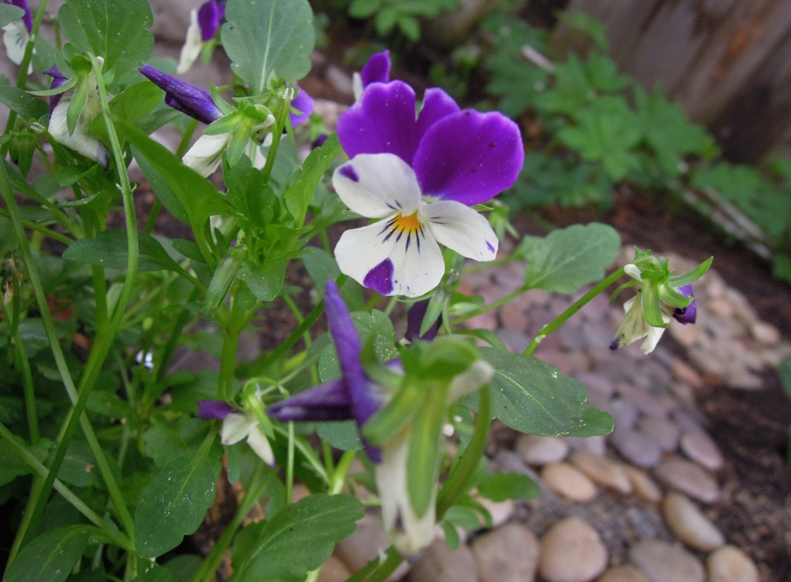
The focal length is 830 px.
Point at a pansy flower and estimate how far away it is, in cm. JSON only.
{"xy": [361, 410], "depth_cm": 10.7}
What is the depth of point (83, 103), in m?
0.144
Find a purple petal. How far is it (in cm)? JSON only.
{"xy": [469, 157], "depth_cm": 13.8}
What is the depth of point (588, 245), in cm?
21.0
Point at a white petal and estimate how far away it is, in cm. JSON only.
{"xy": [401, 503], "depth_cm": 10.4}
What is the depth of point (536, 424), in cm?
14.6
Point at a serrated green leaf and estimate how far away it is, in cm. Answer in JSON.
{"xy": [539, 397], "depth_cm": 15.1}
